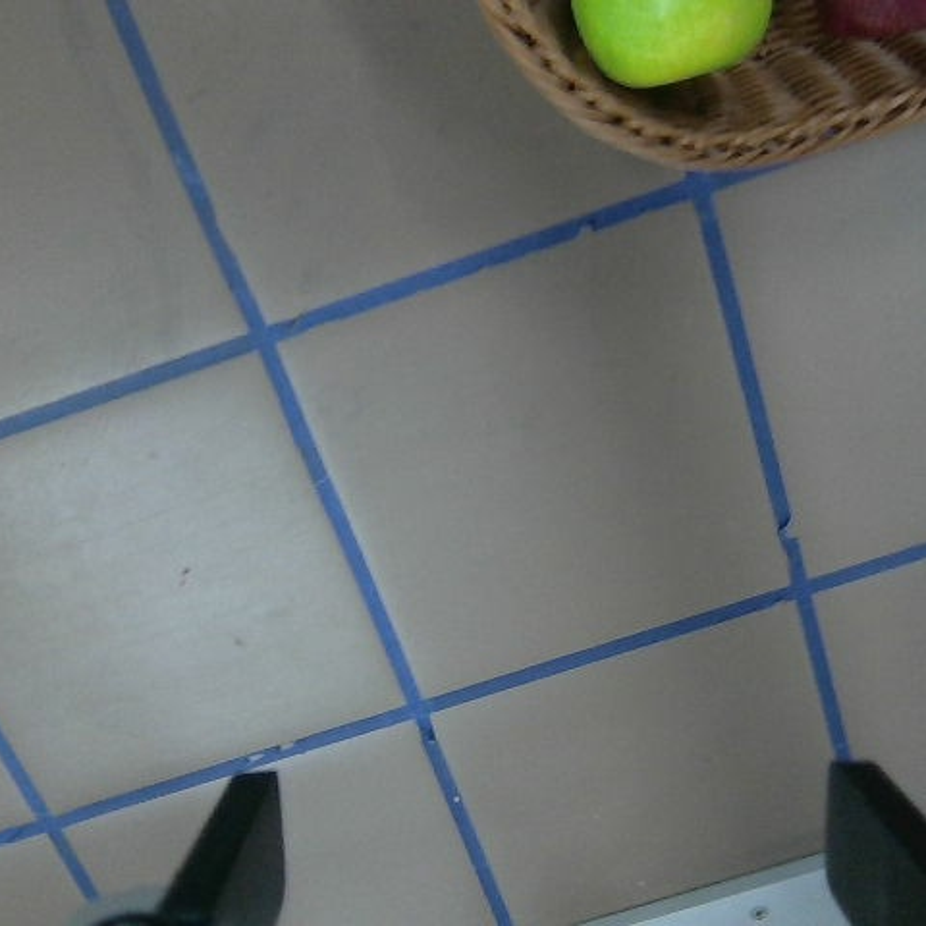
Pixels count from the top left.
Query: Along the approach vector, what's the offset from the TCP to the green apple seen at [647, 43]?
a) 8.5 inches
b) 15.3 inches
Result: a
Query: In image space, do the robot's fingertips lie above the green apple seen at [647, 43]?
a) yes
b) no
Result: b
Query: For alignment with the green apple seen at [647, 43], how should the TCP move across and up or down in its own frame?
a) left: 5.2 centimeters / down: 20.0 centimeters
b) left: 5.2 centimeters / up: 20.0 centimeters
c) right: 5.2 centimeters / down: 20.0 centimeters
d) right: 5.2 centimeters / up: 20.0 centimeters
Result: d
